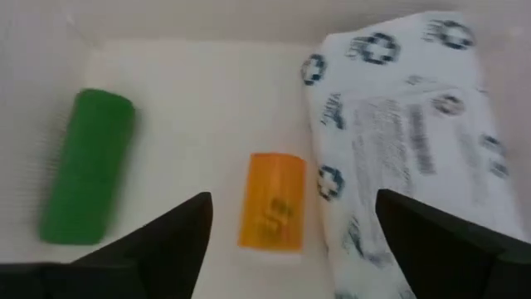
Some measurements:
In a list sorted by increasing x-coordinate, would an object exactly at the image centre come before or after the green block at (87, 166)?

After

From the wrist camera's view, if the gripper slides left, is it moving toward or away from the white printed packet at (407, 142)?

Away from

Which vertical rule-of-thirds line is the white printed packet at (407, 142) nearer to: right or left?

Right

